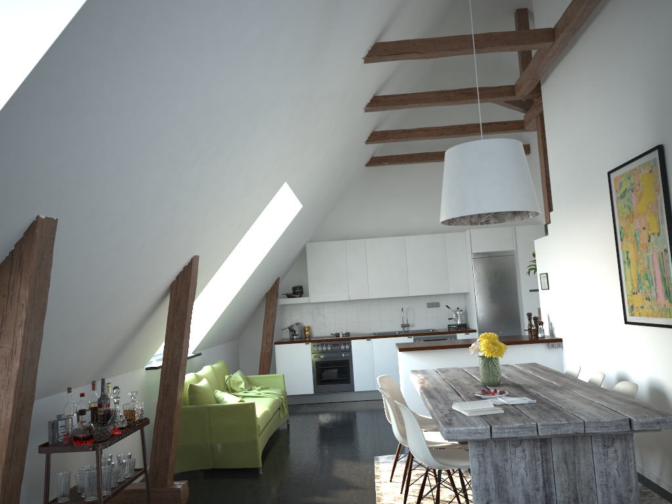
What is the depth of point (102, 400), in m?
3.729
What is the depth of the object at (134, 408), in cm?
391.0
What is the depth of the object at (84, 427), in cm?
332.7
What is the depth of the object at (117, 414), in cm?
361.5
